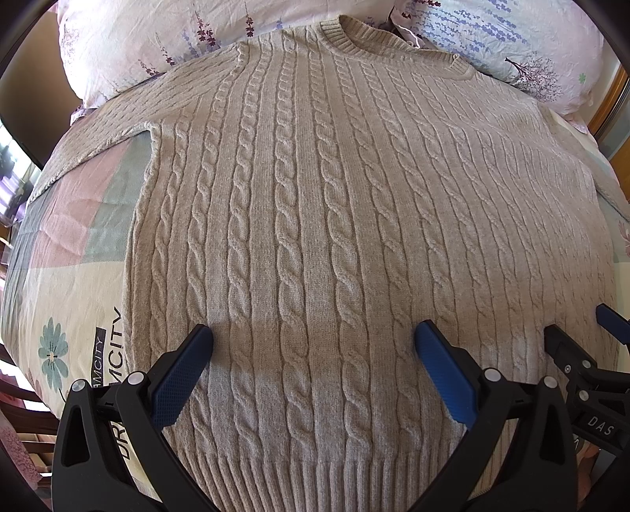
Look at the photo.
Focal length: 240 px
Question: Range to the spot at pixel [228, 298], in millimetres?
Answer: about 123 millimetres

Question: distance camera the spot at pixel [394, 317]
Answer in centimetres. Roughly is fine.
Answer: about 12 centimetres

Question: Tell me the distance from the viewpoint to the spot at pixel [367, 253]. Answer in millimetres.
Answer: about 130 millimetres

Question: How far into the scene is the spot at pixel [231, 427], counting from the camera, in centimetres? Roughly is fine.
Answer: about 10 centimetres

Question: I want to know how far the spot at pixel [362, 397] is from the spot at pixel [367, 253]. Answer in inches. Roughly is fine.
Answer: about 3 inches

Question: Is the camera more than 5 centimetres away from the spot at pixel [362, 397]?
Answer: yes

